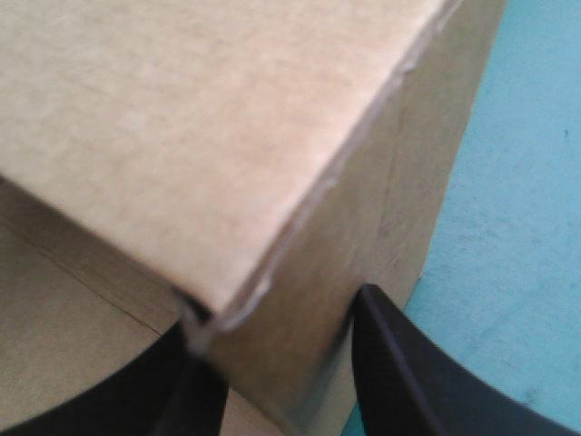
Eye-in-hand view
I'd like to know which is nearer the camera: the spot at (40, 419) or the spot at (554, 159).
the spot at (40, 419)
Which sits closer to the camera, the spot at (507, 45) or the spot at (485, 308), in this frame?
the spot at (485, 308)
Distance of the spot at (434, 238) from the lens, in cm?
approximately 23.8 cm
